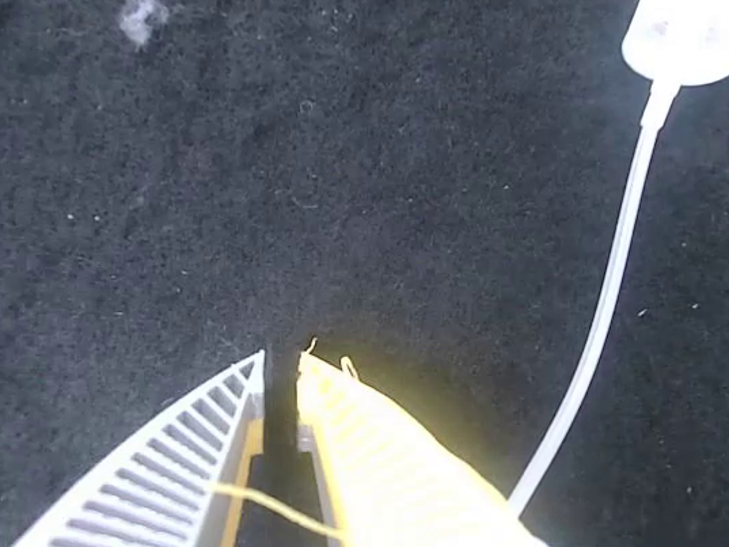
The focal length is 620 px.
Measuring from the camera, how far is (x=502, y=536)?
0.081m

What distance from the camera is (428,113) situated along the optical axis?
0.503 ft

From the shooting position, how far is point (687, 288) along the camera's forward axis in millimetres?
153

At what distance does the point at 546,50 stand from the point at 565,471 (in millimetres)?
102

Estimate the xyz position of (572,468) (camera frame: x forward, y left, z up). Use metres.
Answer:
(0.148, -0.049, -0.046)

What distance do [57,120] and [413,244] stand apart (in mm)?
94

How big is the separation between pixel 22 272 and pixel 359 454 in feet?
0.327

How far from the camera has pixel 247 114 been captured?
15.2 cm

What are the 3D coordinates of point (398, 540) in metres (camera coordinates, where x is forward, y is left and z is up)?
(0.082, -0.004, -0.035)

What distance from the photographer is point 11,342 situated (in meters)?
0.147

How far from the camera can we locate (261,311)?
0.492 ft

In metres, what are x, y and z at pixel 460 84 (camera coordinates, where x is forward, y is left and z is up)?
(0.154, -0.024, 0.046)

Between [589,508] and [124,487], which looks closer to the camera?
[124,487]

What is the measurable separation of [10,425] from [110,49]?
9.6 cm

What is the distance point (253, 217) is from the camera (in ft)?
0.496

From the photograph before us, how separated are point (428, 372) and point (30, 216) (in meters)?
0.105

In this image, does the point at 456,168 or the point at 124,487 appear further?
the point at 456,168

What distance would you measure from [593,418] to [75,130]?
144 millimetres

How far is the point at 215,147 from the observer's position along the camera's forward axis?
152 millimetres

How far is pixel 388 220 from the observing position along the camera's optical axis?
151 millimetres

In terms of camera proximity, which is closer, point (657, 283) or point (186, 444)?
point (186, 444)
